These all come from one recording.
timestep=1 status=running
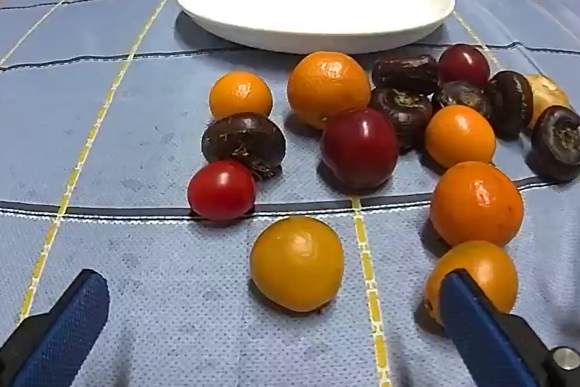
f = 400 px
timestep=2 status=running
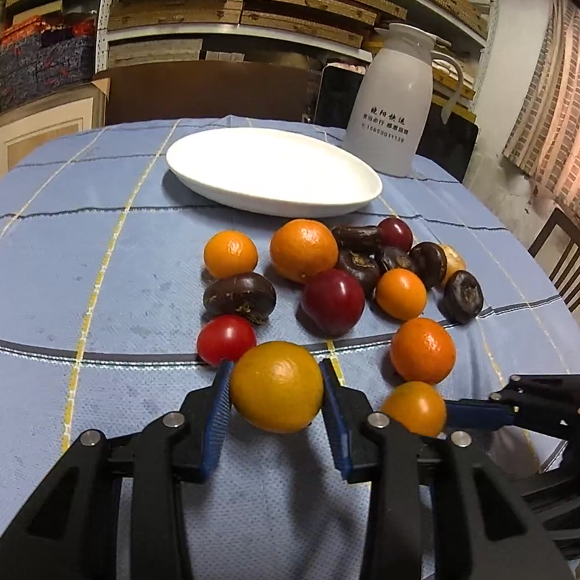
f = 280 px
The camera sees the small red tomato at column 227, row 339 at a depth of 5.5 inches.
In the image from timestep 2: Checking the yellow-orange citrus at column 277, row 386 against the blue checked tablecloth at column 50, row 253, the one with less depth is the yellow-orange citrus.
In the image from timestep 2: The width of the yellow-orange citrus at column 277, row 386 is 1.4 inches.
